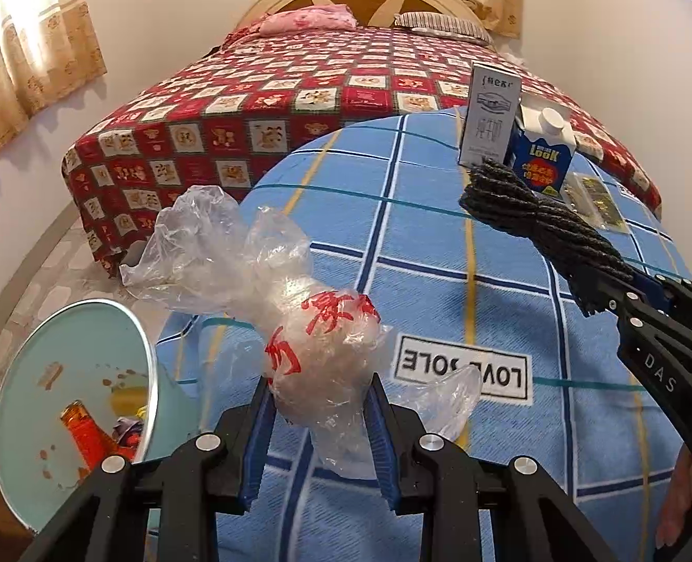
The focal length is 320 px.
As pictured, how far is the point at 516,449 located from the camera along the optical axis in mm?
148

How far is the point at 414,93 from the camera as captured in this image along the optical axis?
1.820ft

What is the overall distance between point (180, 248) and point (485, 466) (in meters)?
0.115

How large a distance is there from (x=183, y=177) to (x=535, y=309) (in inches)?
30.68

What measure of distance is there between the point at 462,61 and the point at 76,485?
1.487 meters

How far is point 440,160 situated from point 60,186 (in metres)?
1.940

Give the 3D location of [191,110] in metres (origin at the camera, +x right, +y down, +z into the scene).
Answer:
(-0.326, -0.383, 0.574)

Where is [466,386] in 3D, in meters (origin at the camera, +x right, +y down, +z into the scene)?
(0.058, 0.049, 0.139)

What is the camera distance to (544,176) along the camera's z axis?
12.49 inches

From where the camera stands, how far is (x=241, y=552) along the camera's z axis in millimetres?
128

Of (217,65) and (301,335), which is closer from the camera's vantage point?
(301,335)

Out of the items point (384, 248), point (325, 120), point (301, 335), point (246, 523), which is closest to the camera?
point (301, 335)

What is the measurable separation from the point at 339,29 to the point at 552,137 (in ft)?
6.128

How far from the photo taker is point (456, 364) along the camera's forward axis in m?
0.188

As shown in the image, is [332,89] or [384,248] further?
[332,89]

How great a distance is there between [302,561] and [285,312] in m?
0.129

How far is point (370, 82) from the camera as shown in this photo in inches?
23.23

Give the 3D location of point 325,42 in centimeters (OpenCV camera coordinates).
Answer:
(-6.6, -107.4, 115.3)

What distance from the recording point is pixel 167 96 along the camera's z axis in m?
0.702

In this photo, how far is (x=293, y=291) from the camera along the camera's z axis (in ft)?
0.366

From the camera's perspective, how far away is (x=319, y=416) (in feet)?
0.328

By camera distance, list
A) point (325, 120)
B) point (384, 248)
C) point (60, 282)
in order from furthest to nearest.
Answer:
point (60, 282)
point (325, 120)
point (384, 248)

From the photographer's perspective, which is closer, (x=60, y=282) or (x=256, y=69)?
(x=256, y=69)
